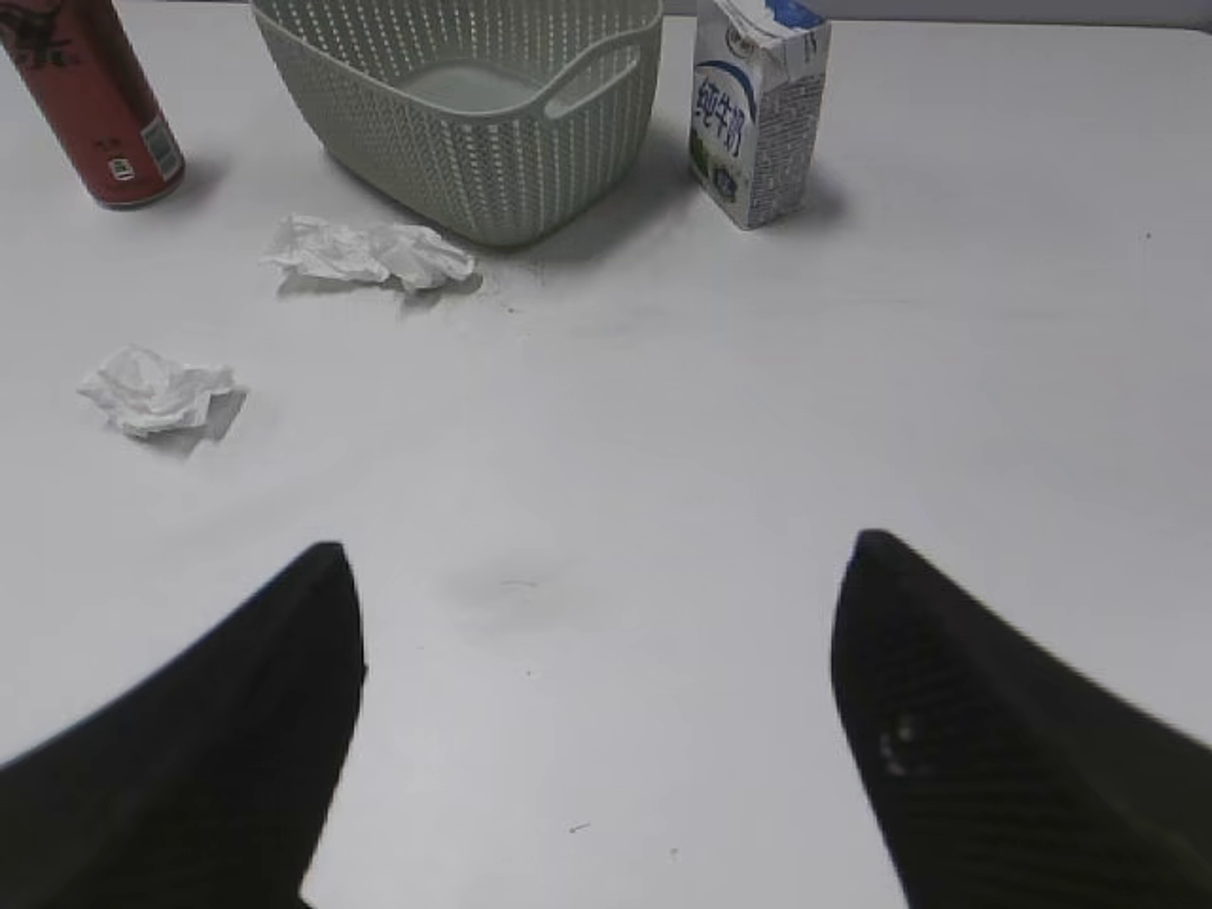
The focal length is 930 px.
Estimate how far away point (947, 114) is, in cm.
54.2
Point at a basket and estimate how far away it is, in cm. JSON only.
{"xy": [495, 114], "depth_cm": 41.1}
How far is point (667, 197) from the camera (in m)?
0.509
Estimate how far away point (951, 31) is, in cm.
59.5
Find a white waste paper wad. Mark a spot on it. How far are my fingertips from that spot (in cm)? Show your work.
Where the fingertips would meet: pixel (601, 614), depth ≈ 12.1 cm
White waste paper wad: pixel (313, 247), depth ≈ 47.5 cm
Forward = object depth - fingertip depth = 47.5 - 12.1 = 35.4 cm
Right of the fingertips ≈ -15.0 cm
Down from the fingertips ≈ -11.3 cm
Total distance = √(forward² + right² + down²) = √(35.4² + (-15.0)² + (-11.3)²) = 40.1 cm
